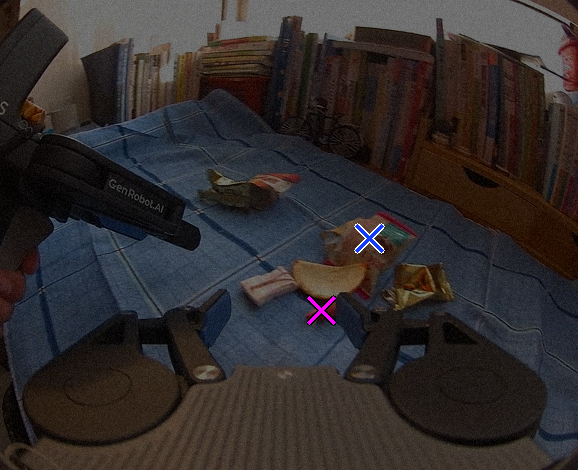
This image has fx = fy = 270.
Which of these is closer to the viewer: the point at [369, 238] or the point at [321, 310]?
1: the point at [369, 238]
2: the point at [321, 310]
2
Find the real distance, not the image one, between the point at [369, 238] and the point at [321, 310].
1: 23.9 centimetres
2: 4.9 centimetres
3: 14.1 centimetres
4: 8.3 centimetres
4
